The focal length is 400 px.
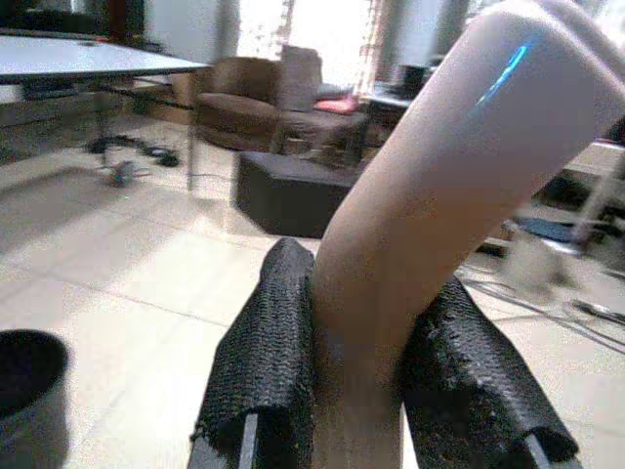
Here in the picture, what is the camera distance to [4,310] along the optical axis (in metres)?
1.09

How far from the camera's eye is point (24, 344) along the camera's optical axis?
782 millimetres

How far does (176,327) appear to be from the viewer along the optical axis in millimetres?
1141

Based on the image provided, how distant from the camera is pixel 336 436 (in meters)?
0.08

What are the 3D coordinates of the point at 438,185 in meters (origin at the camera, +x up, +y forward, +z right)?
(0.007, 0.059, 0.019)

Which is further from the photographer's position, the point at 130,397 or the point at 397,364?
the point at 130,397

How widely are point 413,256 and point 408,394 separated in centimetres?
2.5

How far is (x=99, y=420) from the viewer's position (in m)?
0.87

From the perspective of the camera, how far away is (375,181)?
0.07 metres

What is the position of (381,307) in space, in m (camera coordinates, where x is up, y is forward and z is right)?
(-0.012, 0.063, 0.011)

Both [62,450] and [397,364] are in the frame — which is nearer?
[397,364]

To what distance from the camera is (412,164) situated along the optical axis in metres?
0.06

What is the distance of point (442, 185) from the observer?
0.192ft

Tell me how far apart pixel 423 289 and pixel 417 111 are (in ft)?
0.09

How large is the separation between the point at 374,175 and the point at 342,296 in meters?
0.02

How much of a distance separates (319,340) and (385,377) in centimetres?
1.3

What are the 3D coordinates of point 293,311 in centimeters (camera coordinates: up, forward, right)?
(-1.4, 6.7, -0.3)

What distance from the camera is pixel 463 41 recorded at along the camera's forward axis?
6.4 cm

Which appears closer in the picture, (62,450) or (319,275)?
(319,275)
